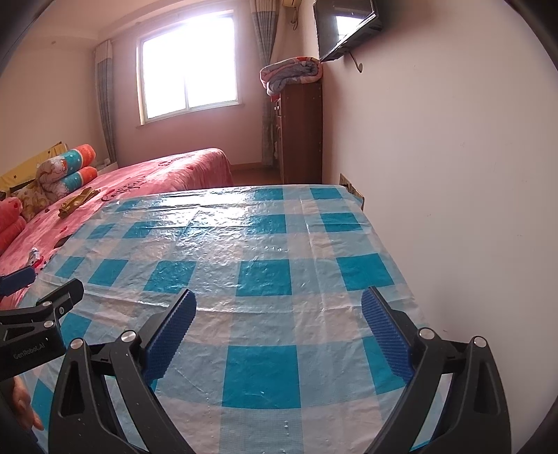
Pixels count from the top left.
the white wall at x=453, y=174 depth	36 cm
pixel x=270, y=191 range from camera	43 cm
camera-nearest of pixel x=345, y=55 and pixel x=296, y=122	pixel x=345, y=55
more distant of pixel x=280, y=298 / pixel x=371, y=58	pixel x=371, y=58
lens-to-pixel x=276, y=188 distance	45 cm
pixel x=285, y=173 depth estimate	166 cm
